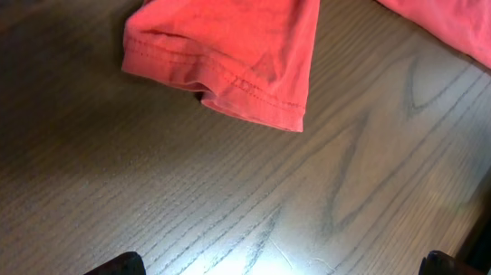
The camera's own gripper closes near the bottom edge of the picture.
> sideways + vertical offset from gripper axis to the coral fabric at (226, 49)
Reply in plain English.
To line the gripper up with the coral fabric at (226, 49) in its own frame, it should move 37mm left and 55mm up.
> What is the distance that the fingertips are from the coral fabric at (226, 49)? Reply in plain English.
Straight-line range from the fingertips to the coral fabric at (226, 49): 148mm.
